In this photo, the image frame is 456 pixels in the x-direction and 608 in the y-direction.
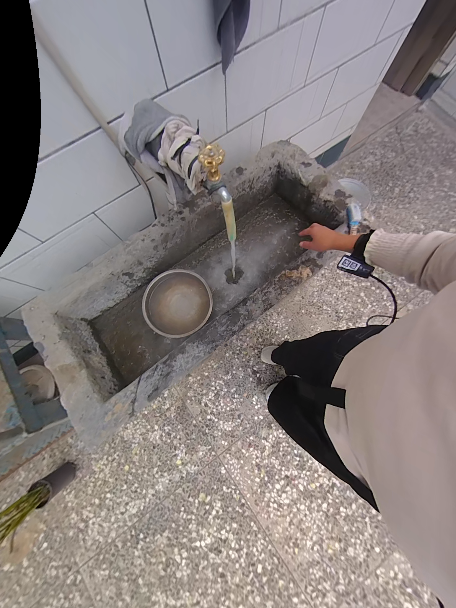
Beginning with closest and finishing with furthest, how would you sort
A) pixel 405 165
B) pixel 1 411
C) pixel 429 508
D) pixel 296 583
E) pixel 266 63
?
pixel 429 508
pixel 1 411
pixel 266 63
pixel 296 583
pixel 405 165

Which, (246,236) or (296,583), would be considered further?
(296,583)

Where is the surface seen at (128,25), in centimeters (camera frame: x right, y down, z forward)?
(-24.0, -67.3, 47.4)

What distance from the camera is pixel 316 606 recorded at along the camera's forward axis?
1.001 m

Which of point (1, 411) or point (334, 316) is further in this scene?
point (334, 316)

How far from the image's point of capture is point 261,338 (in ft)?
4.281

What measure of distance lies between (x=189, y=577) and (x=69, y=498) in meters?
0.803

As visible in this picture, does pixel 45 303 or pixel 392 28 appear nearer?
pixel 45 303

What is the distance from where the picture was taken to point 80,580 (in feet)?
3.566

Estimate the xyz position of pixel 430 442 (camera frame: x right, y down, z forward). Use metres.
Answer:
(0.160, 0.109, 0.154)

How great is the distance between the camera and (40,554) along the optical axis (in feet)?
3.704

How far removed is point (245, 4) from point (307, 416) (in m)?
1.040

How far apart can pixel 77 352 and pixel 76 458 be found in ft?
3.478

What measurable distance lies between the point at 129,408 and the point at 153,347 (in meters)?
0.244

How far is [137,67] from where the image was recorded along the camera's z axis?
0.558 m

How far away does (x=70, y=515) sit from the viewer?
115.4 centimetres

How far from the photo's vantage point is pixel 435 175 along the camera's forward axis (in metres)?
1.565

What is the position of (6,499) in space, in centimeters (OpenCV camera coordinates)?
(-132.8, 117.2, 117.7)

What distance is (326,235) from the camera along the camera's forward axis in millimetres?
499

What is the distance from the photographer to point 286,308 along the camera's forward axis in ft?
4.378

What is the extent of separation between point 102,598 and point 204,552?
617 mm

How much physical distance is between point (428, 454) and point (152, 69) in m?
0.947

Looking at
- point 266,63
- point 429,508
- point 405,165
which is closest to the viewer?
point 429,508
